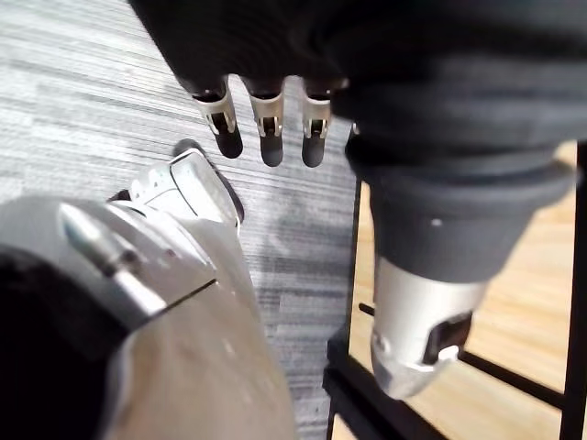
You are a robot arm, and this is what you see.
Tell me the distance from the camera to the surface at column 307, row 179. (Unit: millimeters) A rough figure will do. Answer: 726
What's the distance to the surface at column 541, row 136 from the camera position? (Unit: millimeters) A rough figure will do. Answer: 49
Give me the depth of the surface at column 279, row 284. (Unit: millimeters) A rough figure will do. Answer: 710
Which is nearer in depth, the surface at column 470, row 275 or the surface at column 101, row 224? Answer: surface at column 470, row 275
